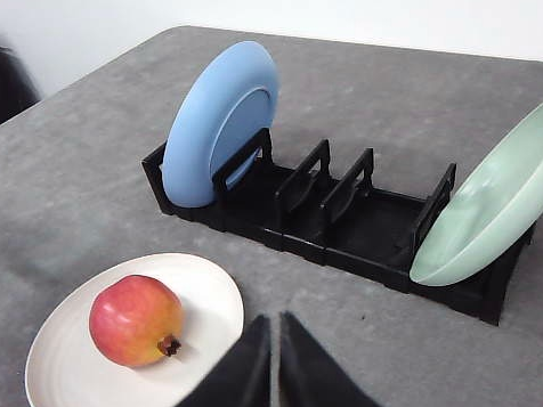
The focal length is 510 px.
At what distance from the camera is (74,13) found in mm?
1365

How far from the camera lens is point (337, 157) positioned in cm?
67.1

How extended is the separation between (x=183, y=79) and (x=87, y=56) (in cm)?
65.2

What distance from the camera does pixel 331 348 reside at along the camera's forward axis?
45.2 centimetres

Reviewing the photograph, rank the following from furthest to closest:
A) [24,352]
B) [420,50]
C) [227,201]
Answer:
[420,50], [227,201], [24,352]

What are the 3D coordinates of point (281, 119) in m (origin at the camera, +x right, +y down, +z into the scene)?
(0.014, -0.126, 0.770)

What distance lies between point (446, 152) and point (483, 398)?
32.8cm

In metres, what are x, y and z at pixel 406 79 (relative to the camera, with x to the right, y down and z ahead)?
(0.207, -0.190, 0.792)

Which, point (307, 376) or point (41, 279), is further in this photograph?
point (41, 279)

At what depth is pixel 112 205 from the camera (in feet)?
2.208

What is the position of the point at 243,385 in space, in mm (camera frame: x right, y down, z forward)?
(-5, 31, 88)

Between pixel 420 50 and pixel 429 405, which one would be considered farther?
pixel 420 50

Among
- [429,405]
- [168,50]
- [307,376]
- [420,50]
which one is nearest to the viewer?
[307,376]

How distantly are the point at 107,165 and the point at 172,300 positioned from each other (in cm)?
35.8

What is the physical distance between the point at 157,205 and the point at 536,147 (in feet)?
1.417

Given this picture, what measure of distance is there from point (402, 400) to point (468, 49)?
60.9 centimetres

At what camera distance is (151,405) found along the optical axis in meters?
0.434

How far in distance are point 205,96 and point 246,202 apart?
0.162 metres

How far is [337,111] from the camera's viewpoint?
0.759 m

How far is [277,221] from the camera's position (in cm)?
53.4

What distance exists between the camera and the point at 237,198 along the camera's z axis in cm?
60.6

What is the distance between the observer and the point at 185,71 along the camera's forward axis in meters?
0.962

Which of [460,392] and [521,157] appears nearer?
[460,392]
